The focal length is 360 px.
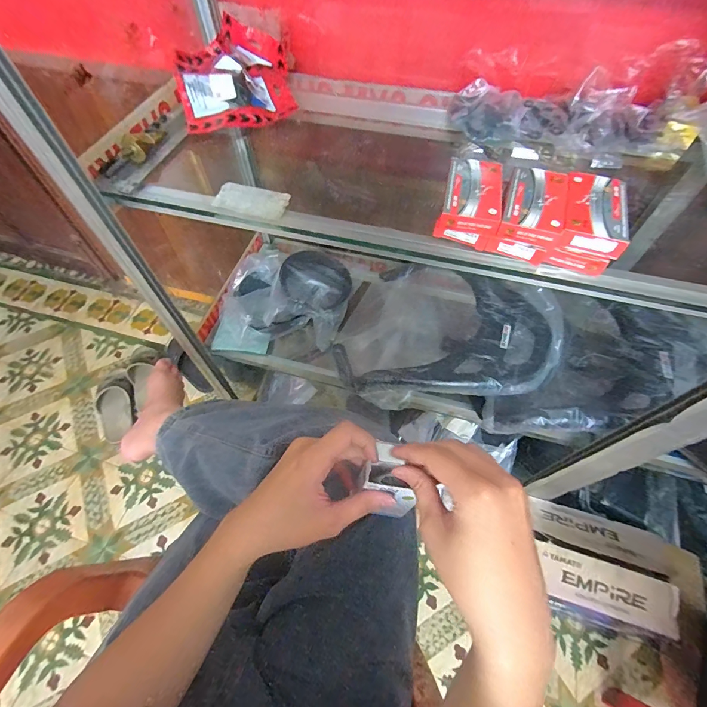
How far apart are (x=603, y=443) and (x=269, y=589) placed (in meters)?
0.518

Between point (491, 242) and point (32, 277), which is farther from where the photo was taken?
point (32, 277)

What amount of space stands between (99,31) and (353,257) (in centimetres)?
58.4

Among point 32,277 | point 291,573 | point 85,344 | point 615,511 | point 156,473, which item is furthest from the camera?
point 32,277

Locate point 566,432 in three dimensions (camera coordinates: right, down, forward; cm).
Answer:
(34.7, 12.8, 58.3)

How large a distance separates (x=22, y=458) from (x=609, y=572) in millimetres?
1591

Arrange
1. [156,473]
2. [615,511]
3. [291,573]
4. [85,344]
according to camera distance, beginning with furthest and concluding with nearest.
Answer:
[85,344]
[156,473]
[615,511]
[291,573]

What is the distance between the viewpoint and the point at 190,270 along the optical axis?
1.210m

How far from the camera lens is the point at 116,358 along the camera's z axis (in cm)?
129.1

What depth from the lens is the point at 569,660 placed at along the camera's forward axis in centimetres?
82.5

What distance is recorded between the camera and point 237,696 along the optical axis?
0.369m

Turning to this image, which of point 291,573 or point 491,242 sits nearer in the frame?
point 491,242

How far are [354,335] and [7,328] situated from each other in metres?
1.454

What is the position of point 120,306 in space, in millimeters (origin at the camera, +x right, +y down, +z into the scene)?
(-911, -183, 1397)

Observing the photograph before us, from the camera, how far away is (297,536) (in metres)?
0.301

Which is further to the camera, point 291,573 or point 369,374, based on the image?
point 369,374

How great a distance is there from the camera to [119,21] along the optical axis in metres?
0.445

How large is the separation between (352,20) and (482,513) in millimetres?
865

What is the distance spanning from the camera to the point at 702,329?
2.056ft

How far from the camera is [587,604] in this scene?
0.725 m

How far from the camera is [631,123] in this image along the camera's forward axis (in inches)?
18.36

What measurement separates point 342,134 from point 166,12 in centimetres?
37.9

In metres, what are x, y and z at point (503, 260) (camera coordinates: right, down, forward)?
(0.159, -0.099, 0.378)
